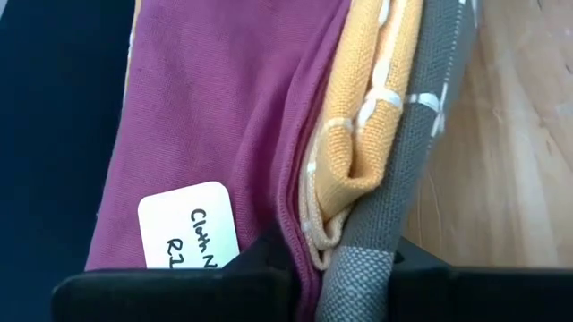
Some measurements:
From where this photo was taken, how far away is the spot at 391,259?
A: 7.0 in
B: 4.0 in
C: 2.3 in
C
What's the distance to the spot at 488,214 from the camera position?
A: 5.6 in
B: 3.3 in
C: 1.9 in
B
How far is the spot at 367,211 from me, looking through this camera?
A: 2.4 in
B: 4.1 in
A
